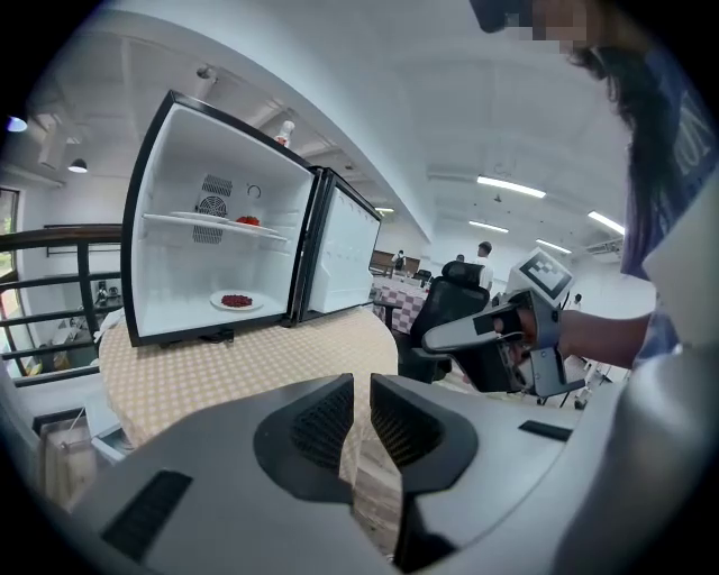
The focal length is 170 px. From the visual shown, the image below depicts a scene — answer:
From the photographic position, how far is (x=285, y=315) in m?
0.506

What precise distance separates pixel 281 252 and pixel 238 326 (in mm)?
246

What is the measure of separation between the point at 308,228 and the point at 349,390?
0.451 meters

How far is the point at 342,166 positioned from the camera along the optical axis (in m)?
3.476

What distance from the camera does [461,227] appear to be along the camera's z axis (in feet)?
16.505

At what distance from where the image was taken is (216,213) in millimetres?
383

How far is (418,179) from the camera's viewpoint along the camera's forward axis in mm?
3137

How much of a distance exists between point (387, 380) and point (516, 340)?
0.534 ft

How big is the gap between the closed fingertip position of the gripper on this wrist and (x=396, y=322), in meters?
1.695

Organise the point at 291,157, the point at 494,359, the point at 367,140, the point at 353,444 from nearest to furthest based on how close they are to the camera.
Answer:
1. the point at 494,359
2. the point at 353,444
3. the point at 291,157
4. the point at 367,140

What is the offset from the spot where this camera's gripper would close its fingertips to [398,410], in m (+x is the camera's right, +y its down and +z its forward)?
(0.011, 0.010, -0.033)

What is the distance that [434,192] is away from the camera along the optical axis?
13.386 ft

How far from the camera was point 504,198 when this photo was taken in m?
3.018

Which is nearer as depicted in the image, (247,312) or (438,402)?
(438,402)

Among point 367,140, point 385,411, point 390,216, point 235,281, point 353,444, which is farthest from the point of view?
point 390,216

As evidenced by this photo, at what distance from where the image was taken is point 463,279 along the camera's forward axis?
1084mm

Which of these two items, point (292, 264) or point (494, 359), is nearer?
point (494, 359)

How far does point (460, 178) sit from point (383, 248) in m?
3.269

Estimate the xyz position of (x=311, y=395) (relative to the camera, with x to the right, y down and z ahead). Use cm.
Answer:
(-2.5, 5.4, 7.6)

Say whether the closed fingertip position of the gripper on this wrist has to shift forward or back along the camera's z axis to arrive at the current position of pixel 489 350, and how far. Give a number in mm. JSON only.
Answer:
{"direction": "forward", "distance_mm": 53}

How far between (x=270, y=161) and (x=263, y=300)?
1.317 feet

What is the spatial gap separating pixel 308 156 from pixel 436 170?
2944 mm

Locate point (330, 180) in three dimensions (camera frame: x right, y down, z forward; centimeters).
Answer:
(-8.6, -30.7, 42.2)

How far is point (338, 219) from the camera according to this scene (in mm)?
520

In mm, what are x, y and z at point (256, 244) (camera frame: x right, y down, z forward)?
(-375, -165, 540)

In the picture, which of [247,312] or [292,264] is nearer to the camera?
[247,312]

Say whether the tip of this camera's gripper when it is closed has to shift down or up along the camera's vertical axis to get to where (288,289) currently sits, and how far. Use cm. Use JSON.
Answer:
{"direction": "up", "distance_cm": 5.7}
